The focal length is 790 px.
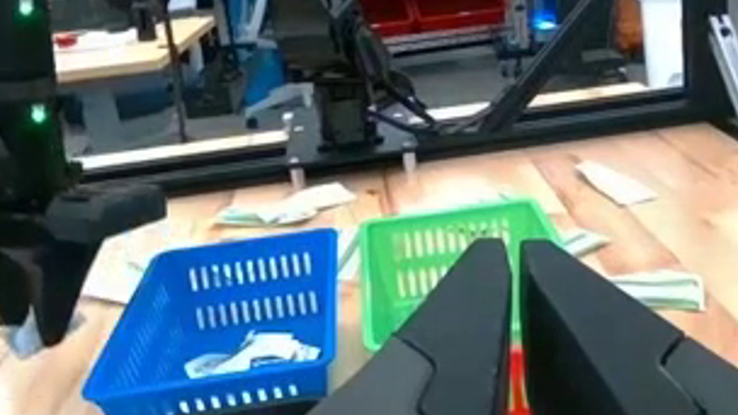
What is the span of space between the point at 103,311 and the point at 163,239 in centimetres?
11.2

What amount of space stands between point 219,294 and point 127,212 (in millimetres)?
102

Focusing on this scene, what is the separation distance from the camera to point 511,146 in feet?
2.487

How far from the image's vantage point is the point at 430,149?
0.754m

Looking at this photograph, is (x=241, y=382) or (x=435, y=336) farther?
(x=241, y=382)

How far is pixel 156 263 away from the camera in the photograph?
0.490m

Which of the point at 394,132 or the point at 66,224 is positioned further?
the point at 394,132

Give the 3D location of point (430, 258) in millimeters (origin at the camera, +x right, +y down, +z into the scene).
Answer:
(40, 31, 496)

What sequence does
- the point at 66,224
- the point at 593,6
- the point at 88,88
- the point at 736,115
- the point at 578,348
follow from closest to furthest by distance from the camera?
the point at 578,348 < the point at 66,224 < the point at 736,115 < the point at 593,6 < the point at 88,88

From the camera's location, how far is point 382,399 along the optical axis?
2.54 inches

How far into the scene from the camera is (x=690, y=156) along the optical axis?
0.679 m

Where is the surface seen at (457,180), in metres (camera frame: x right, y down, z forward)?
(0.080, -0.024, 0.697)

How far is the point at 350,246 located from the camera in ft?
1.982

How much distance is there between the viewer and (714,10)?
721mm

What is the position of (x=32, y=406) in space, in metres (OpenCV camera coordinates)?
(-0.188, 0.111, 0.472)

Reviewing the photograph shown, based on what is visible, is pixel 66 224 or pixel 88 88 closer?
pixel 66 224

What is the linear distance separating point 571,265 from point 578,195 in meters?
0.560

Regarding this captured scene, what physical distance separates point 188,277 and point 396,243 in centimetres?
13.0

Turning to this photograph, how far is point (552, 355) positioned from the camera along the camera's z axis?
8.7cm

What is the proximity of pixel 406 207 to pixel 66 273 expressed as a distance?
0.932ft

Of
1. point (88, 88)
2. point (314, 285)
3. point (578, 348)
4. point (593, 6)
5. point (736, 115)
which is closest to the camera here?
point (578, 348)

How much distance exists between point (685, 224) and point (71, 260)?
0.410 meters

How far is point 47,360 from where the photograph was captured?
20.34 inches
